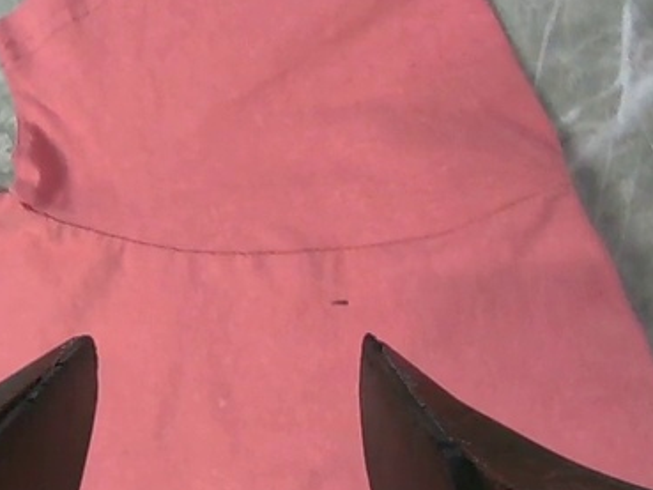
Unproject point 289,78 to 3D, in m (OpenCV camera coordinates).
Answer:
(-0.014, -0.060, 0.253)

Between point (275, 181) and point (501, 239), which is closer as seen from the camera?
point (501, 239)

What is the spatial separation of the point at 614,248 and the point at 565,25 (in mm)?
68

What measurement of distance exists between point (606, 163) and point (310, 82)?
10.0 centimetres

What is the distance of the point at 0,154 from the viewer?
315 mm

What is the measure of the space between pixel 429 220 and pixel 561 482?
165 millimetres

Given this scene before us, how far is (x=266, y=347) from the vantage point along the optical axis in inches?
10.48

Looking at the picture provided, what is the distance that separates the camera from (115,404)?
0.297 m

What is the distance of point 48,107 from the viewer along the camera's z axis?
298 mm

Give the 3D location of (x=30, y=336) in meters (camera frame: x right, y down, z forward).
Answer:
(-0.140, 0.044, 0.316)

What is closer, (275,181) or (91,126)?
(275,181)

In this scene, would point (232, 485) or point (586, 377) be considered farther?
point (232, 485)

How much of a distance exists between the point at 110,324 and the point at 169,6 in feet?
0.442

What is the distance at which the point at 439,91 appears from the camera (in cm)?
23.3

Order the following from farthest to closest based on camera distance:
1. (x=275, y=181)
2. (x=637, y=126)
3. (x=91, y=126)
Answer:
1. (x=91, y=126)
2. (x=275, y=181)
3. (x=637, y=126)

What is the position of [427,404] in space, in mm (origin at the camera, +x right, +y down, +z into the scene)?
(15, 24, 106)

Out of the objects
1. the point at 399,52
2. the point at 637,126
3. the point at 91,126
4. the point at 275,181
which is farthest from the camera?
the point at 91,126

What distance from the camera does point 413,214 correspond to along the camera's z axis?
241 millimetres

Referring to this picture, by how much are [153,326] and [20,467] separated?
0.630 ft

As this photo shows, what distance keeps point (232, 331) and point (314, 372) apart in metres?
0.037

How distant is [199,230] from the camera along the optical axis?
10.81 inches

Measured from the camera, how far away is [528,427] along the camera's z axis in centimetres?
23.1

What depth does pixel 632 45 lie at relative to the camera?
212 mm
